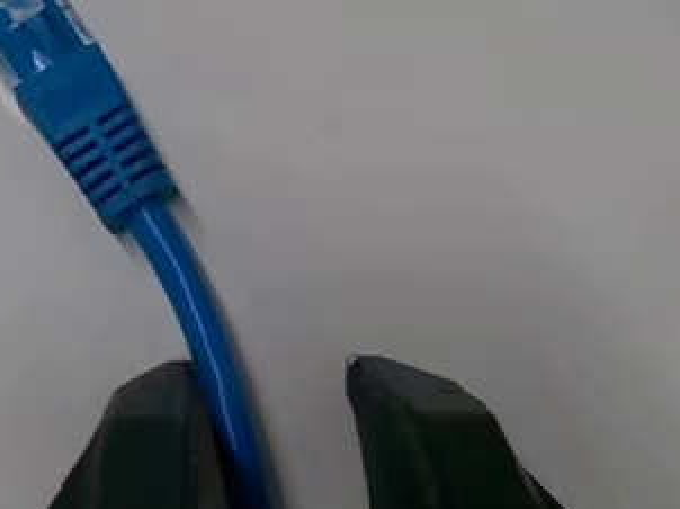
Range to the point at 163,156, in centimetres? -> 10.7 cm
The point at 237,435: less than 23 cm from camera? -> Yes
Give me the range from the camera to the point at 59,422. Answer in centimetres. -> 9.6 cm
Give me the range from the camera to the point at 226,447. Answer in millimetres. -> 98 mm
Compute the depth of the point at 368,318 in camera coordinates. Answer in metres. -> 0.106 m
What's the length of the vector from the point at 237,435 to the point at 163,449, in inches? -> 1.0 in
